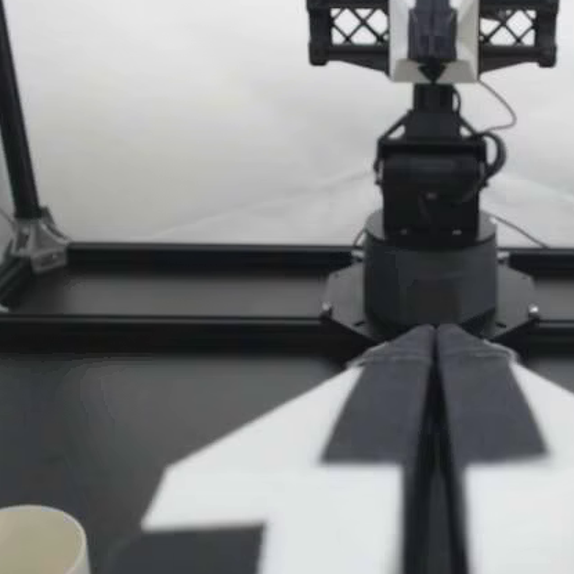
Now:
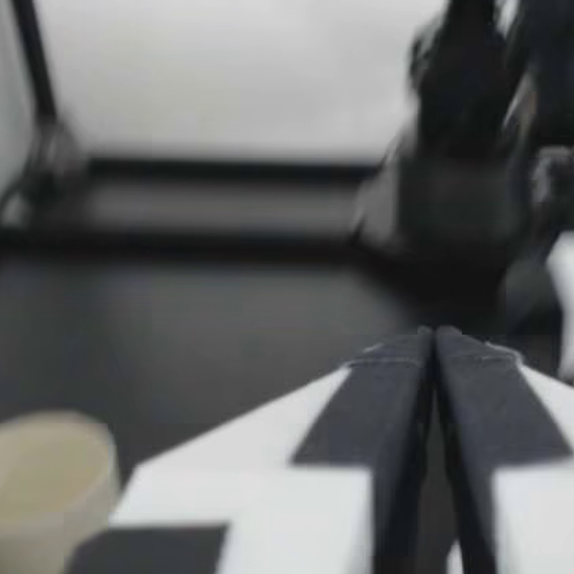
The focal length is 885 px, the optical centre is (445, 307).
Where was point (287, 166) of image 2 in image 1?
[259, 254]
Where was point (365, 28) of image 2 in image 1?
[334, 122]
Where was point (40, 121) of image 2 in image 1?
[20, 214]
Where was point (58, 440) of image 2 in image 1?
[37, 524]
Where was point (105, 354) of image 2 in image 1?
[82, 440]
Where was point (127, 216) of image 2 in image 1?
[104, 304]
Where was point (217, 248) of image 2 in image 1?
[192, 334]
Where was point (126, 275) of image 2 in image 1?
[102, 362]
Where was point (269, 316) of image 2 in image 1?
[242, 398]
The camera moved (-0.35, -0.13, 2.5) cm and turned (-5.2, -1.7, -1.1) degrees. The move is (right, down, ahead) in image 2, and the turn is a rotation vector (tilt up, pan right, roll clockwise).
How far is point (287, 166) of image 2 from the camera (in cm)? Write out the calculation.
In image 1: (259, 254)
Lens distortion: small
With the camera's turn undone = (259, 254) rotated by (5.2, 1.7, 1.1) degrees = (286, 170)
Shift in y = 170 - 166 = 4 px, too small to triangulate
Estimated depth: about 78.9 cm
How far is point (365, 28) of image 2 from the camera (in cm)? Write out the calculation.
In image 1: (334, 122)
Lens distortion: small
With the camera's turn undone = (334, 122) rotated by (5.2, 1.7, 1.1) degrees = (363, 35)
Shift in y = 35 - 28 = 7 px, too small to triangulate
Estimated depth: about 81.8 cm
